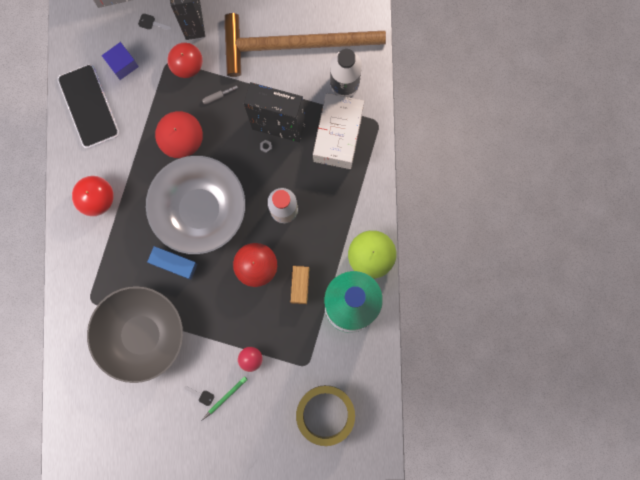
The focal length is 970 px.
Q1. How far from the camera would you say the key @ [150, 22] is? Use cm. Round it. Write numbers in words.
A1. One hundred seventy-six centimetres.

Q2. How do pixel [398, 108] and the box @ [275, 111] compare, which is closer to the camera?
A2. The box @ [275, 111].

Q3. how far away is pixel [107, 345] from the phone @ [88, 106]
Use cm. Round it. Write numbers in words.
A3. Forty-three centimetres.

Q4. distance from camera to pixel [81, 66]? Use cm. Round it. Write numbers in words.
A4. One hundred seventy-five centimetres.

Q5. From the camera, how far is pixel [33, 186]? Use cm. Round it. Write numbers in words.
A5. Two hundred sixty-eight centimetres.

